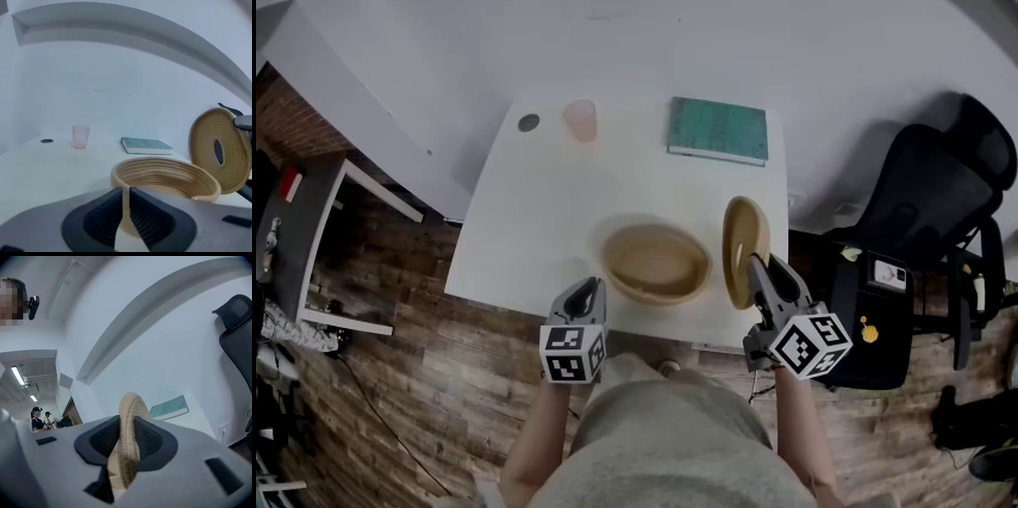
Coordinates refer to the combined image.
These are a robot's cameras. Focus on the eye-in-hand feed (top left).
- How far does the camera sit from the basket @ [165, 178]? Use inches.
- 9.0 in
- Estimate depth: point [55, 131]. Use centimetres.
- 54.9 cm
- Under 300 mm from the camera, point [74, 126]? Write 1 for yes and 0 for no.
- 0
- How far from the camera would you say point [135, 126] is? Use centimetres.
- 63.7 cm
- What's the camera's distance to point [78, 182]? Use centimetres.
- 23.2 cm
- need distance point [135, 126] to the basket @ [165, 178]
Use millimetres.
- 428 mm
